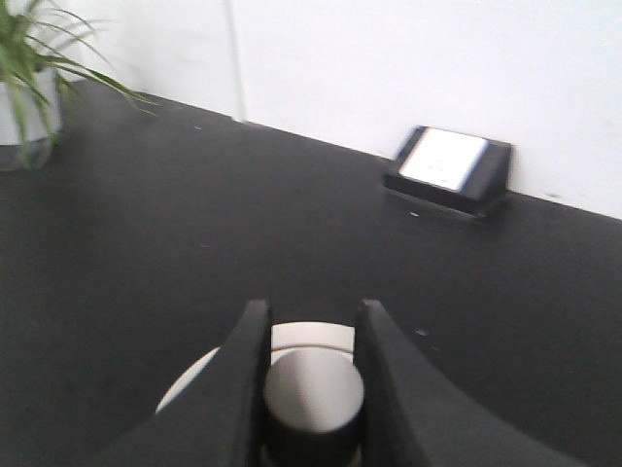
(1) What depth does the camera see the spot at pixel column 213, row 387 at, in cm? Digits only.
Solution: 8.1
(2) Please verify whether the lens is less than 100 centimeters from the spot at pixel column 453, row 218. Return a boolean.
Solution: True
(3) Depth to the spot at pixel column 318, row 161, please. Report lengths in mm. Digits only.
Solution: 799
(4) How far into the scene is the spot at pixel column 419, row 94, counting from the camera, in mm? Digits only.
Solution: 699
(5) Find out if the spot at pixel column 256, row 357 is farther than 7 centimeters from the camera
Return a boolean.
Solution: True
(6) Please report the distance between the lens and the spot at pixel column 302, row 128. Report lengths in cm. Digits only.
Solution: 90.3
